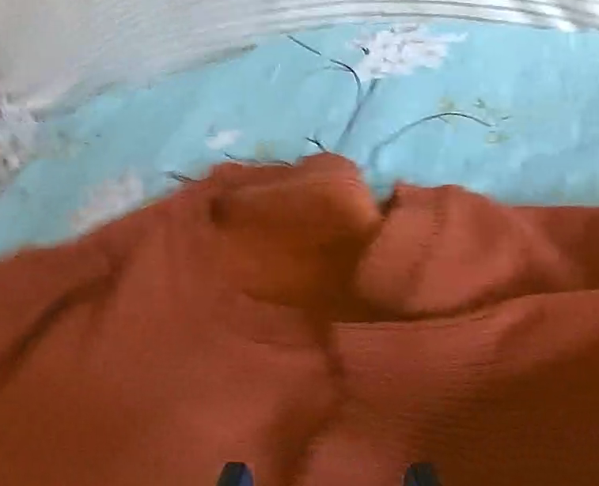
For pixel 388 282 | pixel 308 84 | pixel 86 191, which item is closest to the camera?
pixel 388 282

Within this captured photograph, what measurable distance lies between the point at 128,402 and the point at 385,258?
0.14m

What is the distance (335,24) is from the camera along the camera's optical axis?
34.3 cm

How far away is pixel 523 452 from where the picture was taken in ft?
0.43

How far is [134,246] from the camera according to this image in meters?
0.28

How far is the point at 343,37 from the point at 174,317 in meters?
0.23

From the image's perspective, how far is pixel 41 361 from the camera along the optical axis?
258 millimetres

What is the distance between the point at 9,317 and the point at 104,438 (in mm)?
135

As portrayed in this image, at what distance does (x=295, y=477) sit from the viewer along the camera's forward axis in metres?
0.16

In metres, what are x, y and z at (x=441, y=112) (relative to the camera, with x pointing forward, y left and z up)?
(0.261, -0.077, 0.076)

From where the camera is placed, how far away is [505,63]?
0.882 feet

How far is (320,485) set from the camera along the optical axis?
0.514 feet

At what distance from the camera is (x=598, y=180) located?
0.642 feet

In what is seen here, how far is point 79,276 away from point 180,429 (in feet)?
0.45

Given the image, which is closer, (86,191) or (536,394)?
(536,394)

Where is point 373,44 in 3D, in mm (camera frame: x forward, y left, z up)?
(317, -47, 139)

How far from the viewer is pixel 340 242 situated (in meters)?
0.22

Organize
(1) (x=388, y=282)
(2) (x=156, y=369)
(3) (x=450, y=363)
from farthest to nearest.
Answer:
(2) (x=156, y=369), (1) (x=388, y=282), (3) (x=450, y=363)

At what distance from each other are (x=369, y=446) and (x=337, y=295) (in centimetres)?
7.0

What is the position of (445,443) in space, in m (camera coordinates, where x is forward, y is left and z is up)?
(0.147, -0.048, -0.065)

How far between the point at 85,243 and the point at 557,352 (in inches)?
10.77

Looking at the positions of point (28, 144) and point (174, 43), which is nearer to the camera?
point (174, 43)

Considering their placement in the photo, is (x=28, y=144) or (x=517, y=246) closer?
(x=517, y=246)
